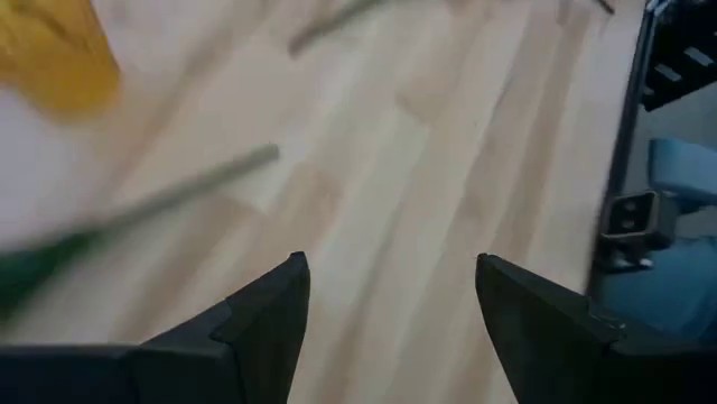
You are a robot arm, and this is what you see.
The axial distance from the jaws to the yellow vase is 12.0 centimetres.
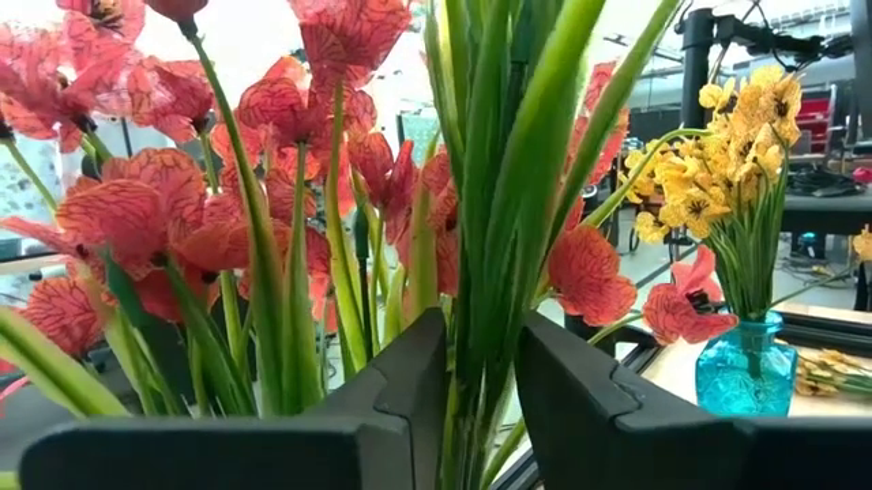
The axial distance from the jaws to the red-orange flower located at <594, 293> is 0.9 centimetres.
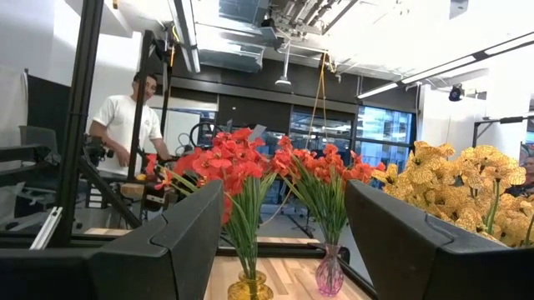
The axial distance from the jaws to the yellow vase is 22.1 centimetres.
